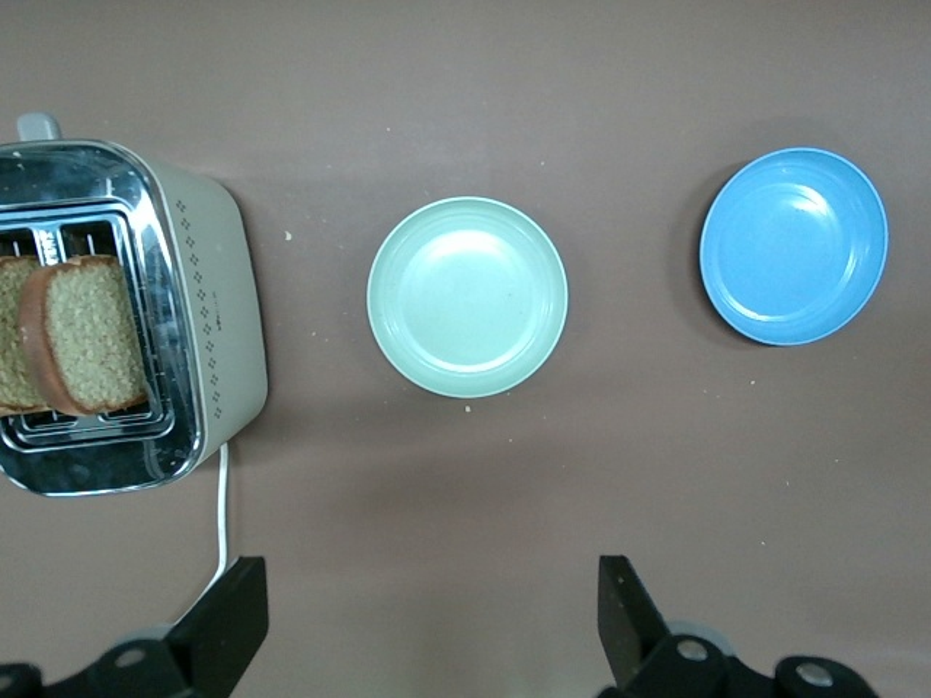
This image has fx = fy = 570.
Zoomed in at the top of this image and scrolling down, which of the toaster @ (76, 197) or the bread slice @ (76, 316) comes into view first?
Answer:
the toaster
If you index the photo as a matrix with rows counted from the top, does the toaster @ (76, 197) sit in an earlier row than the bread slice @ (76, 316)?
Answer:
yes
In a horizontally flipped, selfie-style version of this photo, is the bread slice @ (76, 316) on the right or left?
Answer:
right
